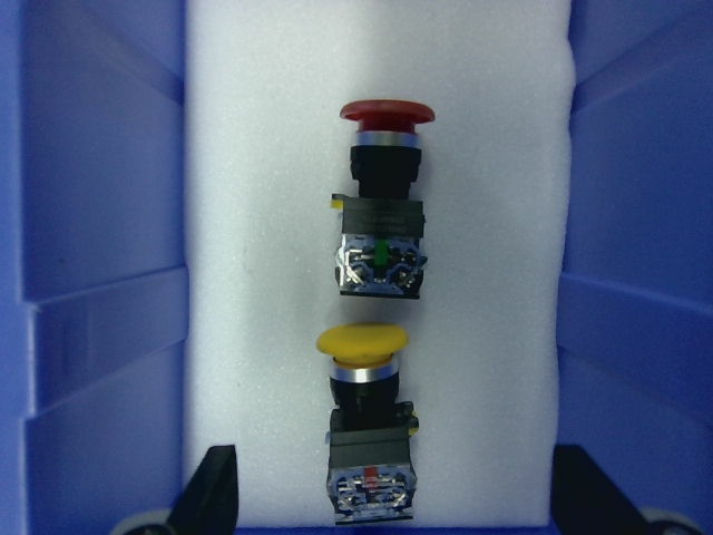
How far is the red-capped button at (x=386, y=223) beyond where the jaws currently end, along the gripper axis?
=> 0.050 meters.
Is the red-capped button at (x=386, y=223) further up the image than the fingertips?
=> Yes.
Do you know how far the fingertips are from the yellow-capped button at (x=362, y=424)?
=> 0.055 meters.
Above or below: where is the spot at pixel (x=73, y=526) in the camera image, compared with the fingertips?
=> Below.
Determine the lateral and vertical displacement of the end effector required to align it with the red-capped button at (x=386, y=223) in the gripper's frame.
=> 0.002 meters to the left / 0.070 meters up.
